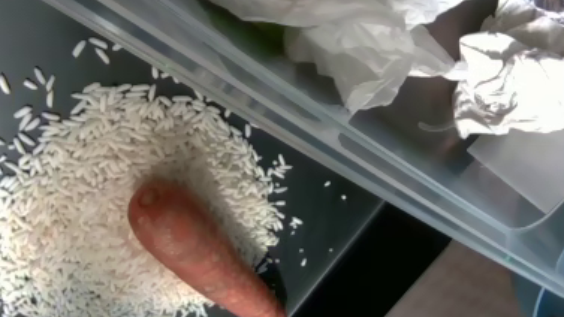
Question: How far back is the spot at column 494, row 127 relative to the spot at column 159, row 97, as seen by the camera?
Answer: 32 millimetres

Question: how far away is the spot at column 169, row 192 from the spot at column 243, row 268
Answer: 54 millimetres

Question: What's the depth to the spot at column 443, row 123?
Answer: 242 millimetres

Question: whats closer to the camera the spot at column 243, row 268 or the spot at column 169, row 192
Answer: the spot at column 169, row 192

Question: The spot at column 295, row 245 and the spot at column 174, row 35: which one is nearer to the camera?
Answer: the spot at column 174, row 35

